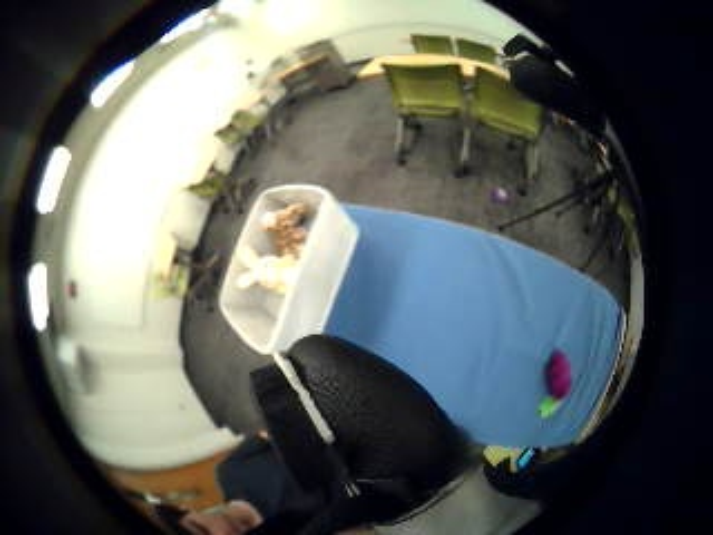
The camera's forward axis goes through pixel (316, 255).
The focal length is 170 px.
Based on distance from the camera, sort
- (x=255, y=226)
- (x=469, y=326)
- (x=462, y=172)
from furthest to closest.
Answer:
(x=462, y=172) → (x=255, y=226) → (x=469, y=326)

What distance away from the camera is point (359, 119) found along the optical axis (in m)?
1.54

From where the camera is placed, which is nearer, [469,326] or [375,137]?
[469,326]

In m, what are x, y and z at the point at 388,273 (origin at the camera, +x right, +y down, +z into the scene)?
(0.170, 0.041, 0.391)

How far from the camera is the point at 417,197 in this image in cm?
105.6

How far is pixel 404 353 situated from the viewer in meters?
0.32

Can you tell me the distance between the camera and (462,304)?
0.29 meters

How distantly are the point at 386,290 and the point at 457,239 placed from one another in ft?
0.69

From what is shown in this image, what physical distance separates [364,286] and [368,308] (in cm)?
5.5

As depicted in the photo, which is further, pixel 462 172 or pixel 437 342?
pixel 462 172

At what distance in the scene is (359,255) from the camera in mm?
438

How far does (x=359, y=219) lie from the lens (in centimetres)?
46.4

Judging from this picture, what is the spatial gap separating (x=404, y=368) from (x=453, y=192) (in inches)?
46.22

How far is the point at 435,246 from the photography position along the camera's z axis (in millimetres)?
352

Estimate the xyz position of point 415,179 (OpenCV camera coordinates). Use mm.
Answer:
(719, -560, 1089)

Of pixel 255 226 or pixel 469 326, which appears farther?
pixel 255 226

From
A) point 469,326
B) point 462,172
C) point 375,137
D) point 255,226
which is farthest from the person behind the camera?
point 375,137

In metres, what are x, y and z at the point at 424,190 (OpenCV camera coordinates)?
(0.751, -0.459, 1.041)

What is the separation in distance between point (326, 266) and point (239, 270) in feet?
0.78

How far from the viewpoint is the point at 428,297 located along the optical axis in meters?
0.33

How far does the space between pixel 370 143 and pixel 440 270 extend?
1503 mm

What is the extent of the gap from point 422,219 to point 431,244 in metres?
0.07

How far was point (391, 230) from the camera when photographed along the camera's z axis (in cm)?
41.3
